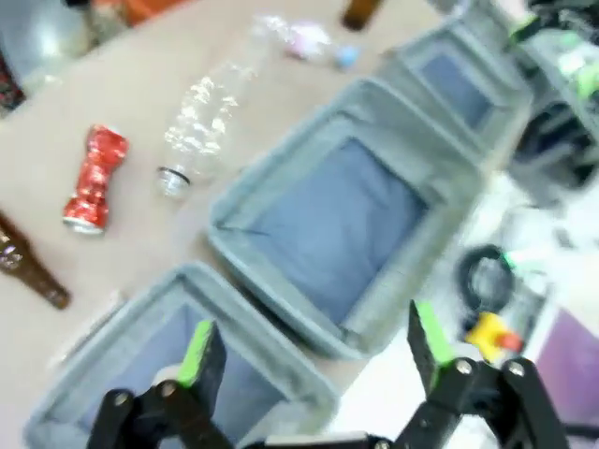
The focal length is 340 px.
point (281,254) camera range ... 40.3 cm
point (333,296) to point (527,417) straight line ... 34.2 cm
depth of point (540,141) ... 151.0 cm
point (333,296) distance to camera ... 40.6 cm
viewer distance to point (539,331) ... 62.7 cm
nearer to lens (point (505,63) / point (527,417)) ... point (527,417)
